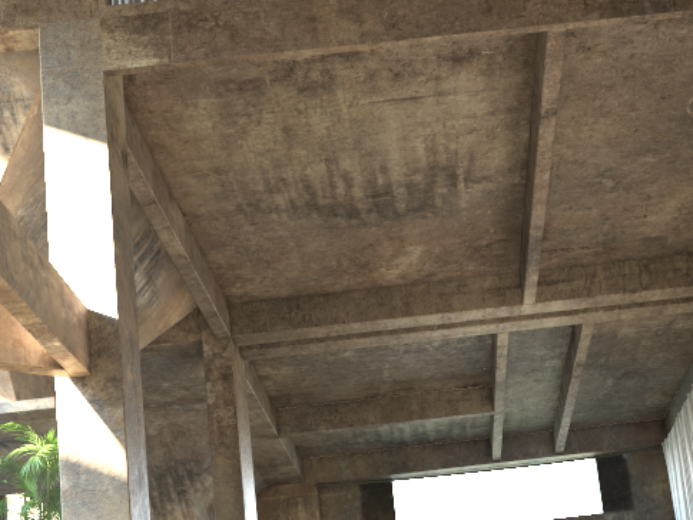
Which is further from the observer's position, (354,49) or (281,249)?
(281,249)

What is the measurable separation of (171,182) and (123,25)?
338 centimetres

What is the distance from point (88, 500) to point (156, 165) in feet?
18.5

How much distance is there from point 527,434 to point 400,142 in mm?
13633

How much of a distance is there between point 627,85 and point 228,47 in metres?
4.83

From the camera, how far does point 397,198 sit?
56.7 ft

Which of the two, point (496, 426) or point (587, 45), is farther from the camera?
point (496, 426)

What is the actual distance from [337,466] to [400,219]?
38.1 ft

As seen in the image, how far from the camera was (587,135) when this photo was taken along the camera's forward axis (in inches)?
635

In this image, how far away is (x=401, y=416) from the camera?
24670 millimetres

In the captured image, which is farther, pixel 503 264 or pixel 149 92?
pixel 503 264

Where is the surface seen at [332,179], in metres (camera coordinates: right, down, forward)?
(-0.15, -0.99, 16.70)

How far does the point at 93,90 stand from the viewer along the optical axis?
43.0ft

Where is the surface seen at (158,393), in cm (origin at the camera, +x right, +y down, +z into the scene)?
(-321, 227, 2192)

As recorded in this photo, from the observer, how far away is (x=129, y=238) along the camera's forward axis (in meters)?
13.1

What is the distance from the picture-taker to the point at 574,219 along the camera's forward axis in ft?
59.9

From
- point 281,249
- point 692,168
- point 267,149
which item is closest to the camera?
point 267,149

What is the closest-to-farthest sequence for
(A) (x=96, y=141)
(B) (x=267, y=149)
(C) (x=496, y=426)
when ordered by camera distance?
(A) (x=96, y=141)
(B) (x=267, y=149)
(C) (x=496, y=426)

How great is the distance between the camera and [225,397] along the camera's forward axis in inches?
765

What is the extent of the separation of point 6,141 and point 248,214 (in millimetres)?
4076

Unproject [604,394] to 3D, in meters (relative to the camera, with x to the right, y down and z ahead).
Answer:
(5.36, 2.72, 25.92)

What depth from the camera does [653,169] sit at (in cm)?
1707

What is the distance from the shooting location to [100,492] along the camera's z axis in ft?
37.6
